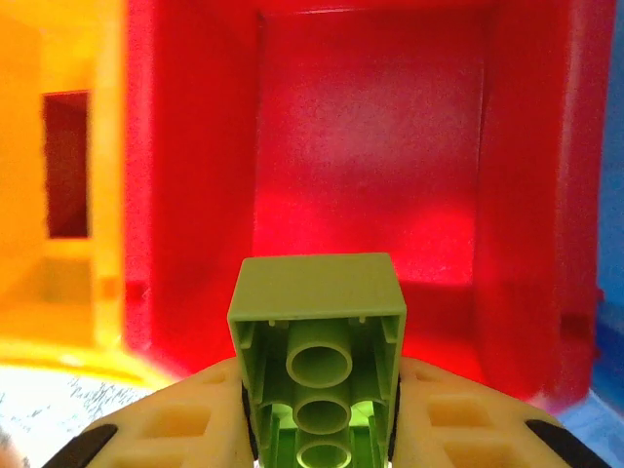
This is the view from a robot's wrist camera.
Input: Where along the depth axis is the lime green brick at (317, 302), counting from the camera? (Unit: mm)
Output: I'd say 69mm.
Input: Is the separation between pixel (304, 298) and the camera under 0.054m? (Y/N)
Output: N.
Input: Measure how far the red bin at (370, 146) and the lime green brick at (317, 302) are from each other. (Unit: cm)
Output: Best guess: 11.3cm.
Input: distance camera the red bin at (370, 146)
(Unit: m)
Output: The red bin at (370, 146) sits about 0.167m away.
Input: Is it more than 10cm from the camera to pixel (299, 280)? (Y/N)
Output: N.
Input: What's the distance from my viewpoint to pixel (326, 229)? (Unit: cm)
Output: 17.3cm from the camera.
